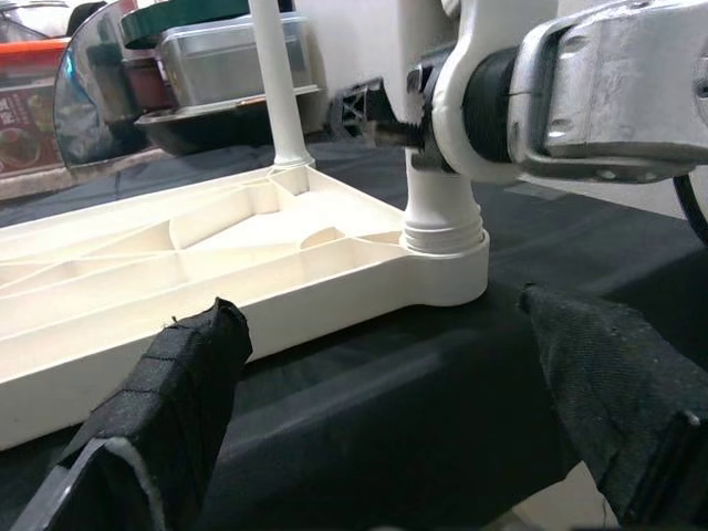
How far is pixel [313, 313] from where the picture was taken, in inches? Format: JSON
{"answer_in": 9.9}
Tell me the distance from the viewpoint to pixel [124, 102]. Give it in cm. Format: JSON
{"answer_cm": 112.7}
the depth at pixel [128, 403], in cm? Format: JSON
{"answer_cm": 6.4}
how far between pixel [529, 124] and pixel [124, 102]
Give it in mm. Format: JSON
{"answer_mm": 1229}
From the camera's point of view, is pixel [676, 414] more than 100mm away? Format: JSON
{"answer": false}
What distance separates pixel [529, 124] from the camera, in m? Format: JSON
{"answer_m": 0.151}
